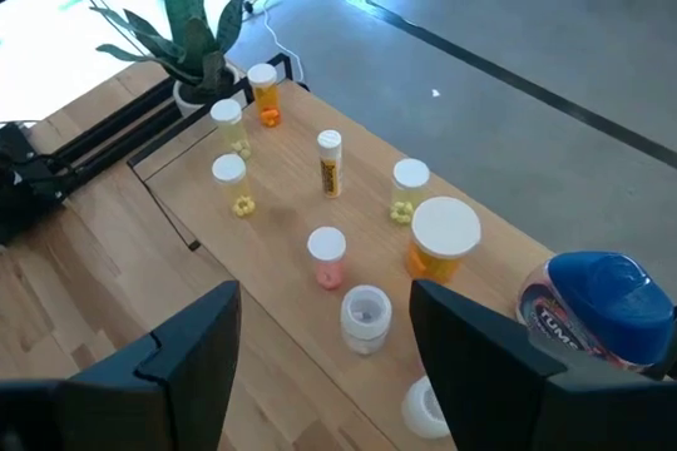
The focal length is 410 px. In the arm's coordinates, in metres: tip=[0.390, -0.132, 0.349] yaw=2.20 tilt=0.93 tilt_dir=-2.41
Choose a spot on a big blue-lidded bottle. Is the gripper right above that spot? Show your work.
Big blue-lidded bottle: pixel (587, 307)
Where the gripper would land: (353, 434)
Error right in the image ≈ 0.133 m
Error up in the image ≈ 0.039 m
Image right, in the arm's axes = (cos(yaw), sin(yaw)) = (cos(2.20), sin(2.20)) = (-0.589, 0.808)
Image up, in the arm's axes = (-sin(yaw), cos(yaw)) = (-0.808, -0.589)
Move = error right · image right + error up · image up = 0.133 · (-0.589, 0.808) + 0.039 · (-0.808, -0.589) = (-0.110, 0.084) m
Target = tip + move = (0.390, -0.132) + (-0.110, 0.084) = (0.280, -0.048) m
Distance to move = √((-0.110)² + 0.084²) = 0.138 m
Lined up (within 0.02 m)? 0.138 ≥ 0.02, so no
